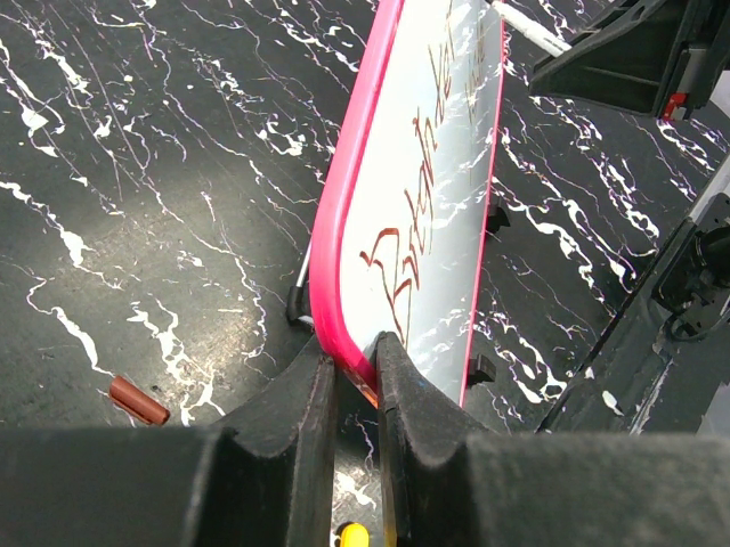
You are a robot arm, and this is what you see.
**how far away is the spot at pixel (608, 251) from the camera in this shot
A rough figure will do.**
50 centimeters.

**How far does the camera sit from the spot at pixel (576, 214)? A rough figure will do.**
51 centimeters.

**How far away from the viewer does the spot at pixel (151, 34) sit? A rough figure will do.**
43 centimeters.

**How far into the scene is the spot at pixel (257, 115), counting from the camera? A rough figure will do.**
43 centimeters.

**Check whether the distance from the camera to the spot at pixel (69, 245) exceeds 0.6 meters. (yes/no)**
No.

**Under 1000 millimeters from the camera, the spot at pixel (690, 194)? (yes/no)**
Yes.

